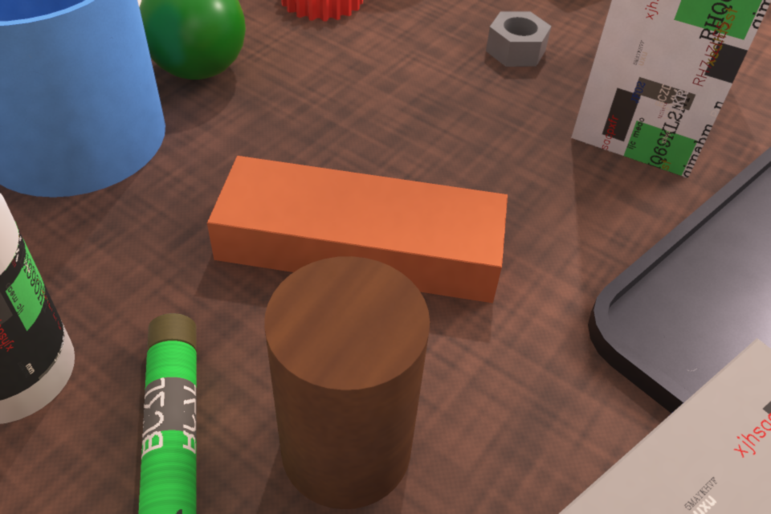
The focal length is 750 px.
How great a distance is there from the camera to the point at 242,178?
0.337 m

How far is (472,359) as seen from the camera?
30.8 centimetres

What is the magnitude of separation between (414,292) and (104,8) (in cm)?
18.8

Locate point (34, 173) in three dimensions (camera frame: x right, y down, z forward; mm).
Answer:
(-162, -38, 347)

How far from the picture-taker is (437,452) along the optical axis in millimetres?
280

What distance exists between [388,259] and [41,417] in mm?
147

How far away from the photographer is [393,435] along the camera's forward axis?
235 mm

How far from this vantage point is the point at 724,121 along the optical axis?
420mm

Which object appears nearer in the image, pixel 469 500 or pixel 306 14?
pixel 469 500

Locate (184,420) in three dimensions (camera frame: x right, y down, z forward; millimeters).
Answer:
(-71, 58, 266)

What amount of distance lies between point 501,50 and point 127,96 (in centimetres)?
21.6

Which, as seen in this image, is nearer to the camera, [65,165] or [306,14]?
[65,165]

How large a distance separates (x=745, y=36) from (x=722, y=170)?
8.6cm

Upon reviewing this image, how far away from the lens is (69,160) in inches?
13.56

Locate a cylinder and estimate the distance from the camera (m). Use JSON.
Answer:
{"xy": [346, 377], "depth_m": 0.207}

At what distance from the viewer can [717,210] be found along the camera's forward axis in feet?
1.192

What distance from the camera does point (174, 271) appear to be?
0.332m

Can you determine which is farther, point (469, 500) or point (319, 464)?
point (469, 500)
